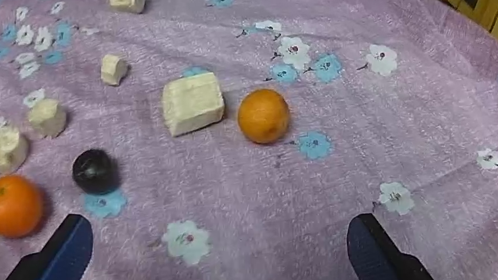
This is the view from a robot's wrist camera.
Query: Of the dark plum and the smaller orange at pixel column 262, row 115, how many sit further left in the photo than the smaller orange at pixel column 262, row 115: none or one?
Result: One
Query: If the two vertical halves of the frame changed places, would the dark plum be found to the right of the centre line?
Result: Yes
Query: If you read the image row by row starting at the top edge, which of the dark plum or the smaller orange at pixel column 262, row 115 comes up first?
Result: The smaller orange
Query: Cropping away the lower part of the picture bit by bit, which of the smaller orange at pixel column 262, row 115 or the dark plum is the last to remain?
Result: The smaller orange
